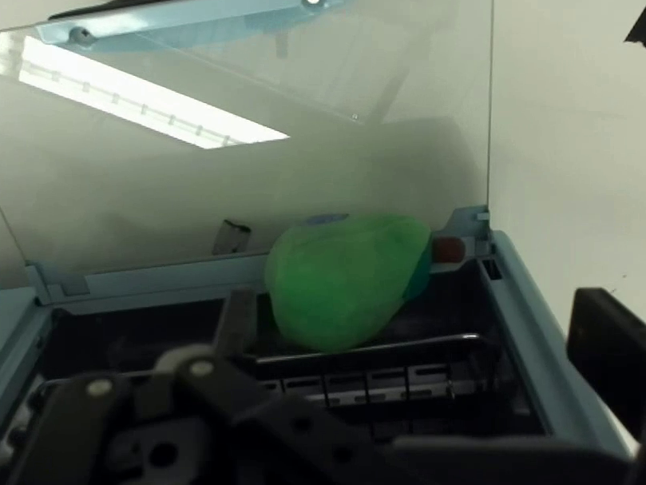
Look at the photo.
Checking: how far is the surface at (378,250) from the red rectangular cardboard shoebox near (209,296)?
No red rectangular cardboard shoebox in view, so I can't say.
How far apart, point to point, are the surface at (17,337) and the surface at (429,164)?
About 9.5 inches
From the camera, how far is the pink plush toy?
I don't see the pink plush toy anywhere in the frame.
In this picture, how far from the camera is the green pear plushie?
About 10.1 inches
